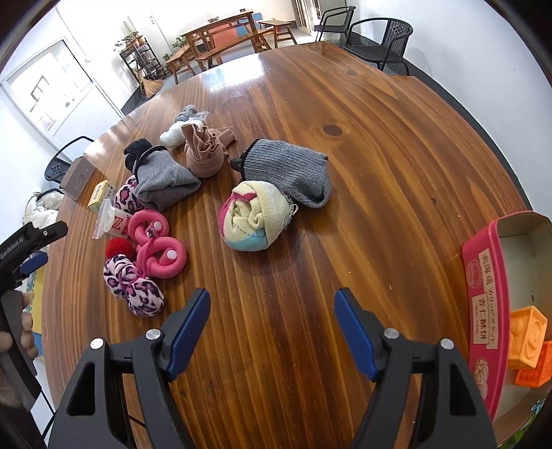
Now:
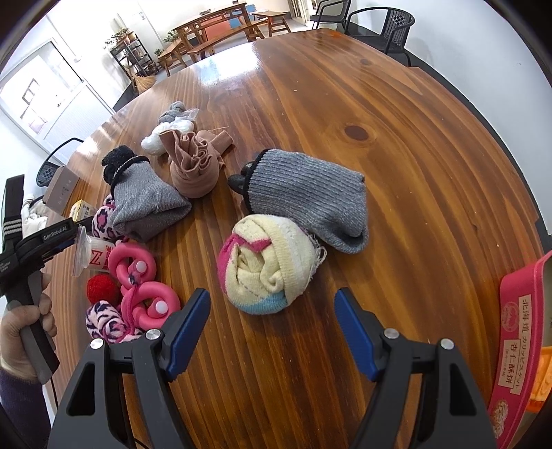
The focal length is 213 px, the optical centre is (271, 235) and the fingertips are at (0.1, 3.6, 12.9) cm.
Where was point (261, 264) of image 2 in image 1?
[249, 211]
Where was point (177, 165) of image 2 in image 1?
[193, 149]
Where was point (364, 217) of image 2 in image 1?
[324, 181]
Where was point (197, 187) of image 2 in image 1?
[207, 167]
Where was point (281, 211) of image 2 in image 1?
[266, 180]
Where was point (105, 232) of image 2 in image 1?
[126, 204]
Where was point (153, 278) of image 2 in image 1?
[166, 235]
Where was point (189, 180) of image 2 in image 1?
[201, 161]
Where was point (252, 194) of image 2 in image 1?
[246, 169]
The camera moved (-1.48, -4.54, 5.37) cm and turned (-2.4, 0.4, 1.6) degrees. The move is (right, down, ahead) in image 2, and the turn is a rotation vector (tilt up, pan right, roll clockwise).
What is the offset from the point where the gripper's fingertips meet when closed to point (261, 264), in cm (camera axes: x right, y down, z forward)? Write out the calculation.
In image 1: (249, 211)
Lens distortion: small
Without the rotation = (249, 211) rotated by (2.4, -0.4, -1.6) degrees = (247, 203)
Parallax in y = 203 − 264 = -61 px
Pixels from centre = 203 − 235 = -32 px
Depth = (focal length × move down − pixels from centre × move ahead) / parallax = (213 × (-4.54) − (-32) × 5.37) / (-61) = (-967.02 − (-171.84)) / (-61) = -795.18 / (-61) = 13.0 cm
Right of the camera = (x − centre x) × depth / focal length = (261 − 271) × 13.0 / 213 = -0.6 cm
Down from the camera = (y − centre y) × depth / focal length = (264 − 235) × 13.0 / 213 = 1.8 cm
Offset = (right, down, depth) − fingertips = (-0.6, 1.8, 13.0) − (0.1, 3.6, 12.9) = (-0.7, -1.8, 0.1) cm
Would closing now pinch that exact spot? maybe
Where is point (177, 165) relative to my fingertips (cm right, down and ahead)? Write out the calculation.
In image 1: (193, 149)
Lens distortion: too large to triangulate
Estimated depth ≈ 16.5 cm
Right of the camera ≈ -8.1 cm
Down from the camera ≈ -6.1 cm
Offset = (right, down, depth) − fingertips = (-8.1, -6.1, 16.5) − (0.1, 3.6, 12.9) = (-8.2, -9.7, 3.6) cm
Would closing now pinch that exact spot? no
